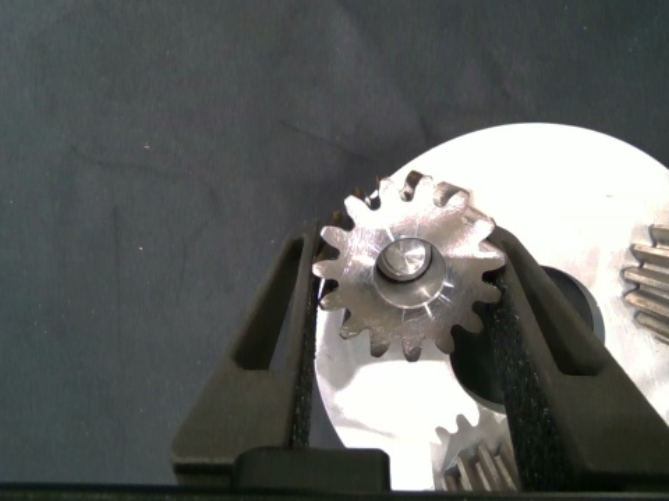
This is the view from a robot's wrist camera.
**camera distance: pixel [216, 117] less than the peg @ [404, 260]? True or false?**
false

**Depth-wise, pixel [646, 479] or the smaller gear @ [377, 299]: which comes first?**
pixel [646, 479]

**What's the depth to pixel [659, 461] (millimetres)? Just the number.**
62

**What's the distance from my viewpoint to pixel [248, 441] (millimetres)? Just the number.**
67

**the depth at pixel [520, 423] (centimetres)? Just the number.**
8.6

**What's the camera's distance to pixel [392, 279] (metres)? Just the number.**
0.112

